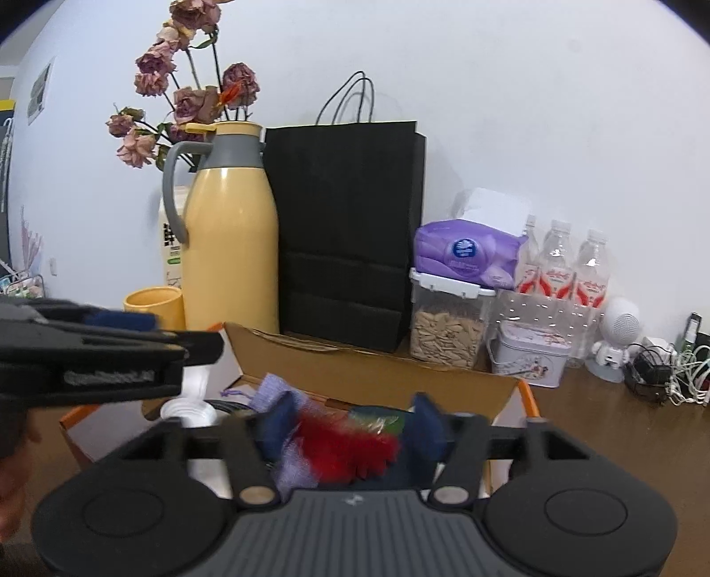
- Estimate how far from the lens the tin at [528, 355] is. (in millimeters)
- It's roughly 400 mm from the lens.
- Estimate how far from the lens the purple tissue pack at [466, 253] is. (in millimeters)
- It's roughly 382 mm from the lens.
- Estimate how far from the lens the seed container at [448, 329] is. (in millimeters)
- It's roughly 427 mm from the lens.
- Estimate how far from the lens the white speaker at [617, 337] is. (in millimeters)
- It's roughly 411 mm from the lens.
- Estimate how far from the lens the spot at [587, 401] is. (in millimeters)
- It's roughly 370 mm from the lens.
